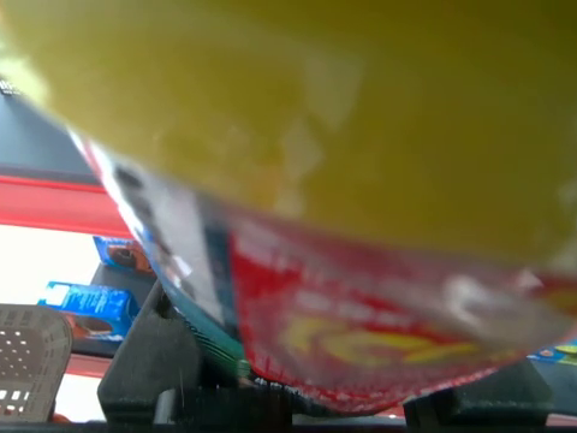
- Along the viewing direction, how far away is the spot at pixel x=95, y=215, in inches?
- 10.7 in
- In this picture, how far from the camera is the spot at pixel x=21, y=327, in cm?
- 24.6 cm
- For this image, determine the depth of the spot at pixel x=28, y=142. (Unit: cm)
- 28.9 cm
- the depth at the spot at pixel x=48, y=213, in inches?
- 10.8 in
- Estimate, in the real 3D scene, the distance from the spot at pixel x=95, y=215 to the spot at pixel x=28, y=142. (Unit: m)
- 0.085 m
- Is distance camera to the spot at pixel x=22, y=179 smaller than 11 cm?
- no
